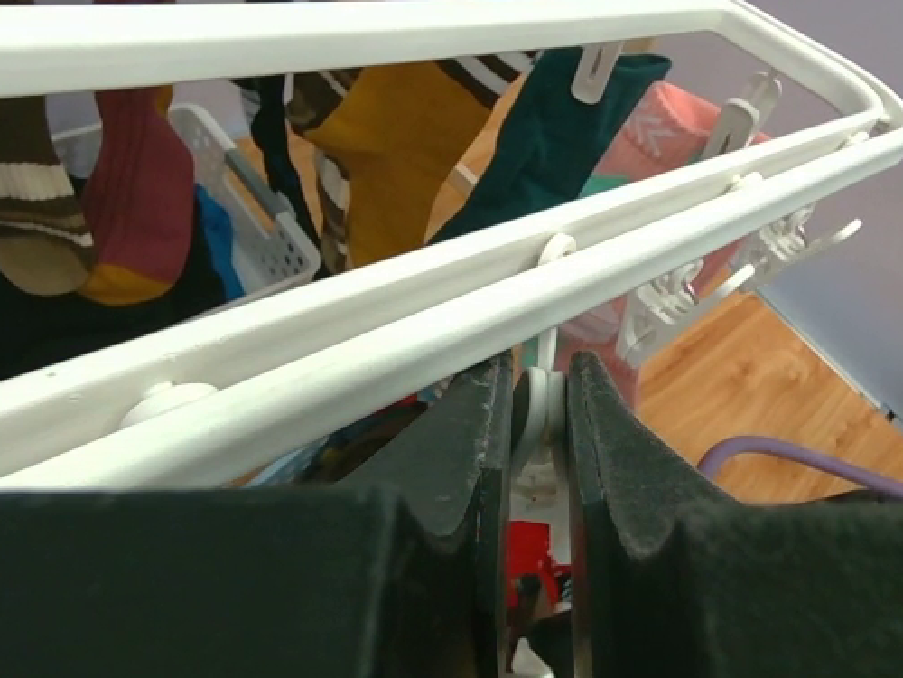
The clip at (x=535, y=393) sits 125 millimetres from the camera.
